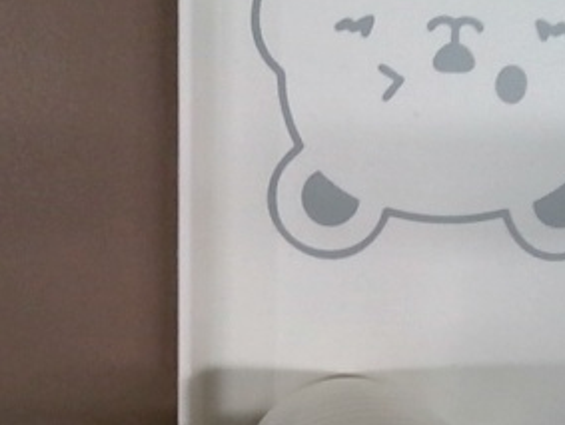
Determine whether the bear drawing @ (454, 70) is positioned at a distance of less than 370 mm from the camera.
A. No B. Yes
B
What depth would a depth sensor at the camera report for point (314, 220)?
A. 204 mm B. 130 mm
A
Report the depth value at point (92, 358).
A. 207 mm B. 433 mm
A
Can you tell how far point (412, 140) is from the camera?
A. 21 mm B. 45 mm C. 204 mm D. 95 mm
C
How far does point (450, 180) lie from the point of view of this shot?
A. 312 mm B. 206 mm C. 473 mm
B
Along the viewing direction, how far away is point (4, 196)?
A. 57 mm B. 202 mm C. 107 mm
B
Give me the range from the camera to point (68, 288).
A. 205 mm B. 25 mm C. 51 mm D. 102 mm
A
Please give distance of the bear drawing @ (454, 70) from point (412, 140).
A. 21 mm B. 32 mm
A
